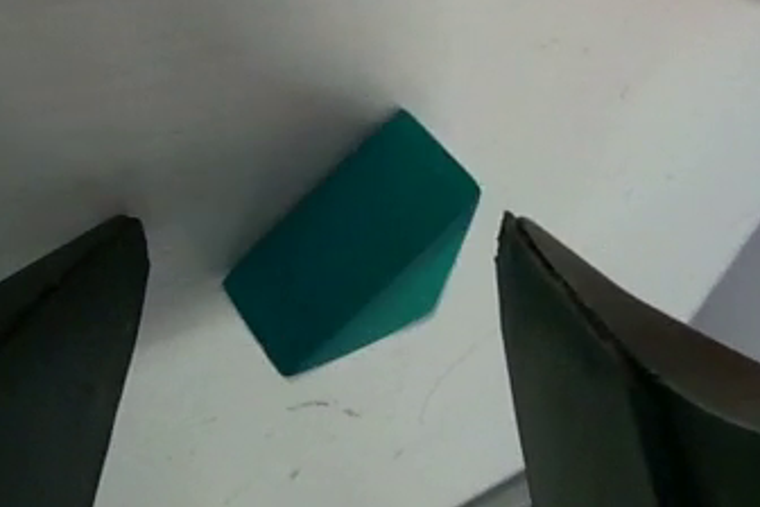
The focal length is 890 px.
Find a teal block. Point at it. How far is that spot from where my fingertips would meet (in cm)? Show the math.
Where the fingertips would meet: at (315, 235), depth ≈ 14.9 cm
Teal block: at (356, 263), depth ≈ 16.5 cm
Ahead = object depth - fingertip depth = 16.5 - 14.9 = 1.6 cm
Right of the fingertips ≈ 0.7 cm
Down from the fingertips ≈ 0.7 cm
Straight-line distance = √(ahead² + right² + down²) = √(1.6² + 0.7² + 0.7²) = 1.9 cm
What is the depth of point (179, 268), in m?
0.162
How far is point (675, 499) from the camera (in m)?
0.070
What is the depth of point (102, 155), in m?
0.134
